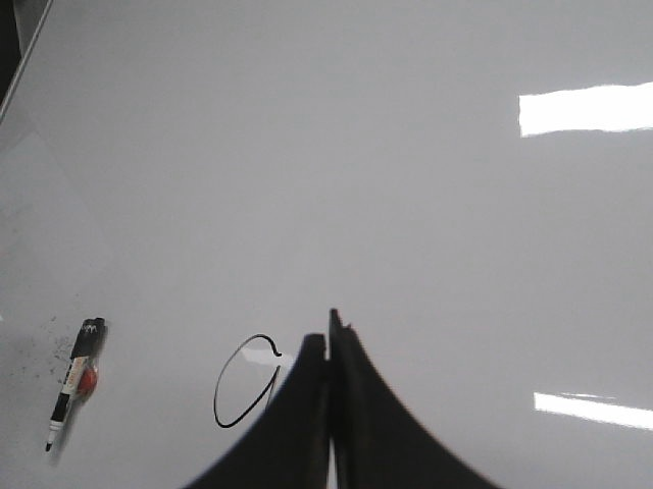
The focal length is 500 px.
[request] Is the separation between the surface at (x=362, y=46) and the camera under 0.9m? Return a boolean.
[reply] True
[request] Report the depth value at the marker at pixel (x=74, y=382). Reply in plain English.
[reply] The z-distance from the camera to the marker at pixel (x=74, y=382) is 0.544m.
